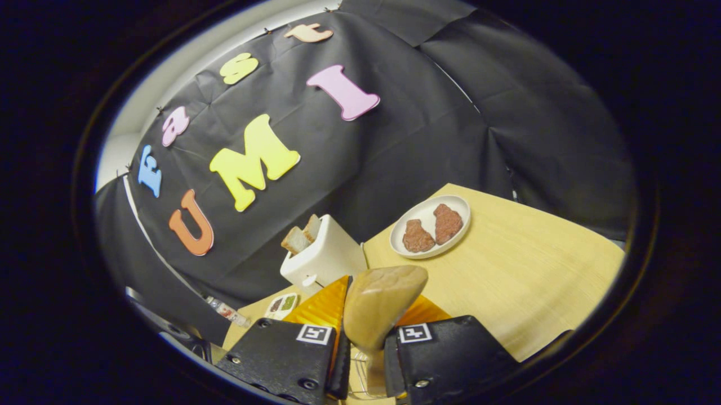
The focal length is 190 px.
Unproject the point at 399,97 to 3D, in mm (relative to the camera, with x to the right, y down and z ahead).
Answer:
(137, -464, 565)

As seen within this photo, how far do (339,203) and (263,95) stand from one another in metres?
0.635

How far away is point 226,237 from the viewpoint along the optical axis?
63.3 cm

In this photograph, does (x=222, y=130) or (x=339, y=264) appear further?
(x=222, y=130)

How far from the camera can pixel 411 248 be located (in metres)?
0.374

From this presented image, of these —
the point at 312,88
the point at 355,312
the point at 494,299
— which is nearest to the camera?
the point at 355,312

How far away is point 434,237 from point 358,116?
0.520 meters

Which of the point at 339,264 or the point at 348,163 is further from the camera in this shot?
the point at 348,163

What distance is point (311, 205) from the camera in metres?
0.643

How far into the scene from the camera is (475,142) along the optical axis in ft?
1.990

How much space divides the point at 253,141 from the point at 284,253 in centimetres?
53.4

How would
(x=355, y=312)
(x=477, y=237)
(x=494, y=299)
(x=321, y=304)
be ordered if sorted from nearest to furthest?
1. (x=355, y=312)
2. (x=321, y=304)
3. (x=494, y=299)
4. (x=477, y=237)

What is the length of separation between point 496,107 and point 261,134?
0.933m

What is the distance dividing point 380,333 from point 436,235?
0.323 meters

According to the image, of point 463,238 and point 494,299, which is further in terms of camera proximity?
point 463,238

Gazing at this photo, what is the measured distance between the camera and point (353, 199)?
0.646m

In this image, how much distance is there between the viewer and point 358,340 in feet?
0.215

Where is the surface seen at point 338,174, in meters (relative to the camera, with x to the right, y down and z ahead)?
(-0.085, -0.124, 0.624)

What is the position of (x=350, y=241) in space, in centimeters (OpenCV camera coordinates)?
(-3.3, 10.0, 44.9)

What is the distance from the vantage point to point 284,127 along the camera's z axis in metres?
0.588

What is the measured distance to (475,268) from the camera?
0.797ft

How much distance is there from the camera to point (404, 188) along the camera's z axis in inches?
25.36

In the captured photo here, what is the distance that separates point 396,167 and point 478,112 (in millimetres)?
484
